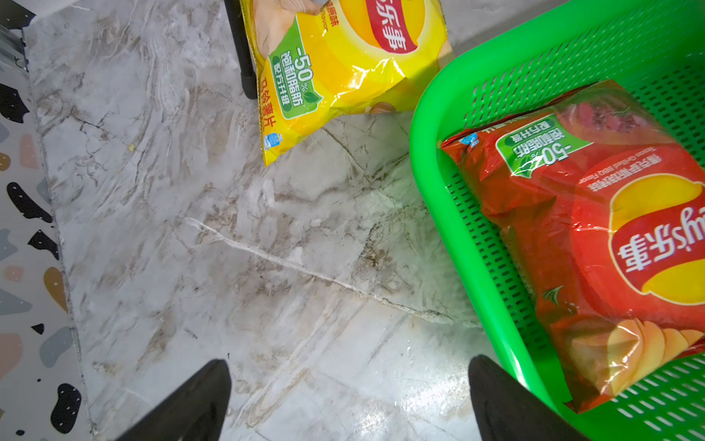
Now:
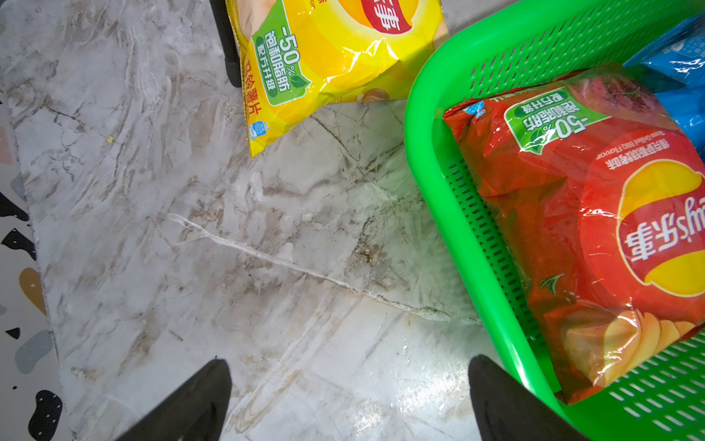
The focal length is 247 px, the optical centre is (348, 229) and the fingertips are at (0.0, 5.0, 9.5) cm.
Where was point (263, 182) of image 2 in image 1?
[274, 188]
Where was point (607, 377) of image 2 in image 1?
[614, 385]
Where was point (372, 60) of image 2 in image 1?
[379, 78]
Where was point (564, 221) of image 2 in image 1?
[558, 236]
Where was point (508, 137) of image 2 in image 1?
[500, 164]
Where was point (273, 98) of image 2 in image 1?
[287, 112]
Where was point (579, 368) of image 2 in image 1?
[586, 377]
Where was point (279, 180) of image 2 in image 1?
[290, 188]
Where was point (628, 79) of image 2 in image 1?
[618, 99]
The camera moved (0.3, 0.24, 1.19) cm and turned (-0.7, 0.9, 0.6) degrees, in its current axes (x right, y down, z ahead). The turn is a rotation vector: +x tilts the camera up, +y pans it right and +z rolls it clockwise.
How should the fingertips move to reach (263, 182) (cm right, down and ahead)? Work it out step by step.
In image 1: (274, 188)
Lens distortion: small
Without the rotation = (274, 188) rotated by (0.7, -0.9, -0.6) degrees = (269, 185)
Disparity in x = 269 - 263 = 6 px, too small to triangulate
Estimated depth ≈ 25.2 cm
Right of the camera ≈ -8.7 cm
Down from the camera ≈ -4.5 cm
From the fingertips = (right, down, depth) - fingertips = (-8.7, -4.5, 25.2) - (0.0, 5.0, 9.5) = (-8.7, -9.5, 15.7) cm
Is that point where the fingertips would close? no
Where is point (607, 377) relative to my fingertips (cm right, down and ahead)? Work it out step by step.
In image 1: (614, 385)
Lens distortion: small
Without the rotation = (614, 385) rotated by (0.7, -0.9, -0.6) degrees = (605, 376)
Disparity in x = 605 - 607 = -2 px, too small to triangulate
Estimated depth ≈ 14.5 cm
Right of the camera ≈ 15.3 cm
Down from the camera ≈ 8.1 cm
From the fingertips = (right, down, depth) - fingertips = (15.3, 8.1, 14.5) - (0.0, 5.0, 9.5) = (15.3, 3.1, 5.0) cm
Is that point where the fingertips would close? no
